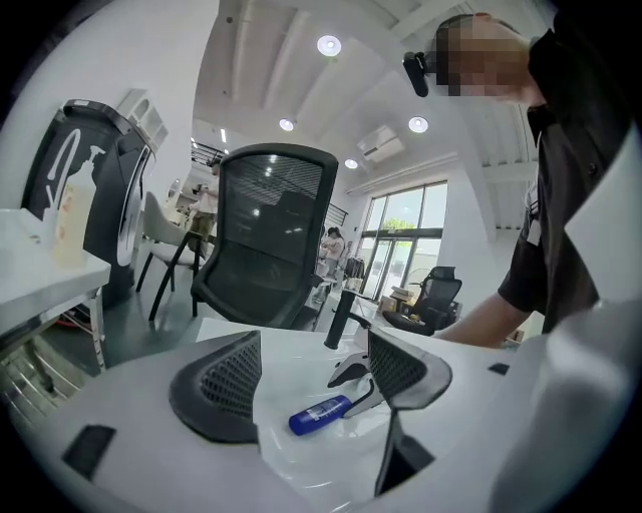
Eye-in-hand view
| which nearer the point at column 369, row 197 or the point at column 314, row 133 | point at column 314, row 133 |
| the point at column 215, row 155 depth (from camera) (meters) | 4.4 |
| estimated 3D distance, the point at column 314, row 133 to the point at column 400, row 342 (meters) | 6.6 |
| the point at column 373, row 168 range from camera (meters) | 5.3 |
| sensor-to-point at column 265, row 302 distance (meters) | 0.5 |
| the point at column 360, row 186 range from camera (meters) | 5.8 |
